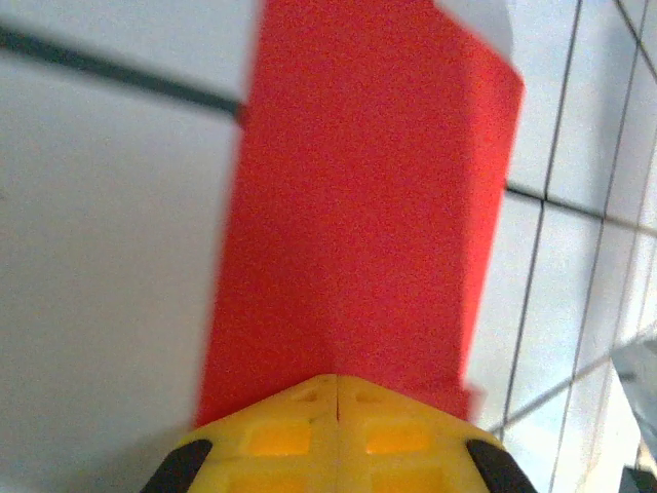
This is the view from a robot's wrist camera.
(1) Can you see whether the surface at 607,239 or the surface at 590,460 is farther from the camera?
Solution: The surface at 590,460.
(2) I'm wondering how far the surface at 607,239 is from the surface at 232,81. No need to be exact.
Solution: 265 mm.
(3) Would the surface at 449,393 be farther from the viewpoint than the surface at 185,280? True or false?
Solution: True.
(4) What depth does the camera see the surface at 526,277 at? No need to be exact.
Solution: 169 mm.
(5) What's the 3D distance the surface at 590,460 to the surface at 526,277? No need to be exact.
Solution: 265 mm.
